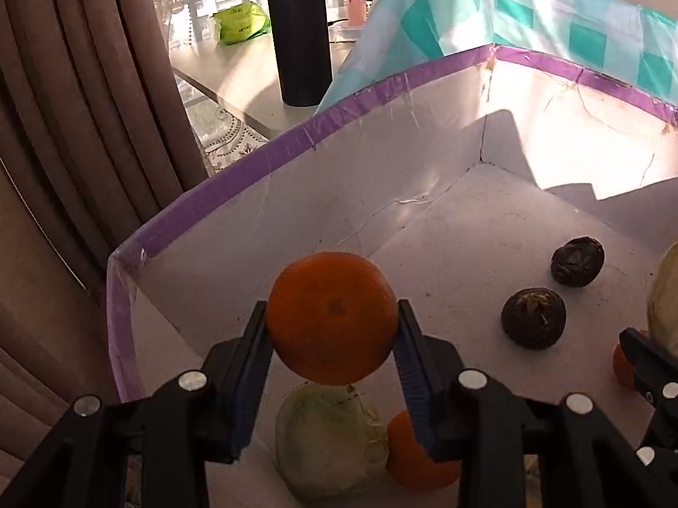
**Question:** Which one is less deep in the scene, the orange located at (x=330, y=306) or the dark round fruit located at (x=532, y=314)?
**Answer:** The nearer one is the orange.

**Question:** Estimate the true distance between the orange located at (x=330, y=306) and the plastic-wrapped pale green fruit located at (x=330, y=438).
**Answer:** It comes to 8.3 cm.

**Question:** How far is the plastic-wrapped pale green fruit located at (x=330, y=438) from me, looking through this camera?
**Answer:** 14.0 cm or so.

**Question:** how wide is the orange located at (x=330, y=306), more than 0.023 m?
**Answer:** yes

